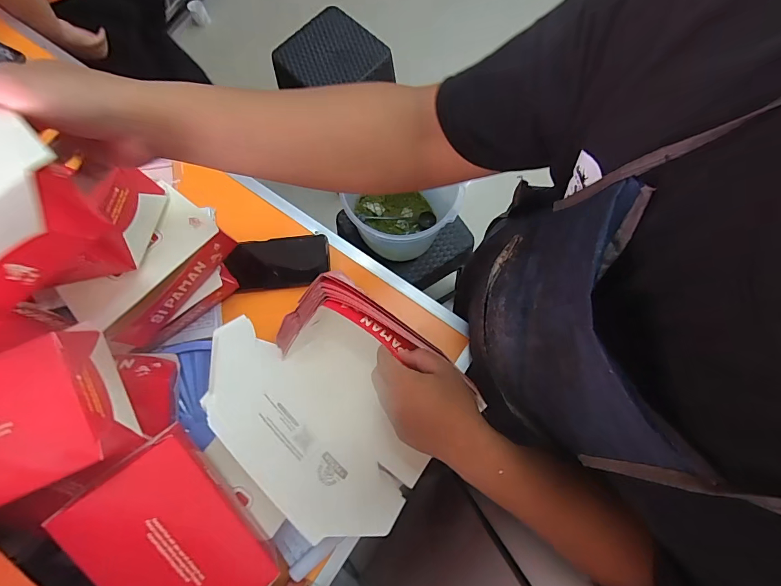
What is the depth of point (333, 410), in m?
0.413
